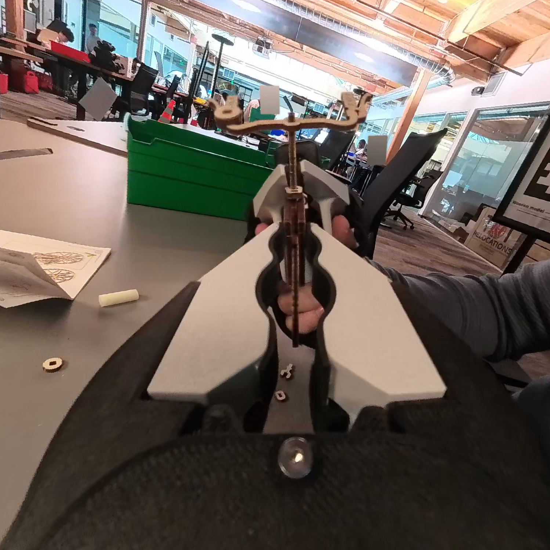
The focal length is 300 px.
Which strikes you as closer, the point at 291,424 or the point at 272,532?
the point at 272,532

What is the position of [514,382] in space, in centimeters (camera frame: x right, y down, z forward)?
(41.0, 18.0, 48.4)

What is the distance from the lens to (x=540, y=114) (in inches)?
158.31

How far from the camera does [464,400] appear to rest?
0.062m

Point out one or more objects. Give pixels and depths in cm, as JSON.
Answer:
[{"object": "folded instruction sheet", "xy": [23, 265], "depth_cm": 17.0}, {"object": "wooden handlebar-and-fork assembly", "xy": [290, 126], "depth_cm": 12.3}, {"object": "white cylinder", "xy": [118, 297], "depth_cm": 25.5}, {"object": "wooden washer", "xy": [53, 365], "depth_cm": 19.6}, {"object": "grey table", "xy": [42, 200], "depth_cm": 37.6}]

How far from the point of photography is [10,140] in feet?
1.756

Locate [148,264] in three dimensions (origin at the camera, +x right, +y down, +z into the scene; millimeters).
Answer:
(-131, -13, 322)

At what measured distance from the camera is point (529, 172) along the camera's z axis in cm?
76.7

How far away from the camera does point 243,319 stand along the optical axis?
84mm

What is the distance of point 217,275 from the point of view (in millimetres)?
101

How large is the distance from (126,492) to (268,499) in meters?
0.022

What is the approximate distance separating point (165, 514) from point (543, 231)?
40.22 inches

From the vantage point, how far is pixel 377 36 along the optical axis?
4589mm

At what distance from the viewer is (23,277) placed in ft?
0.609

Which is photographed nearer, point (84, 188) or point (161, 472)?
point (161, 472)

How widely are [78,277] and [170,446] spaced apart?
0.264 metres

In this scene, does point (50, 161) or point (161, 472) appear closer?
point (161, 472)

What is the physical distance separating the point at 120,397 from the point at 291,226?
0.310ft
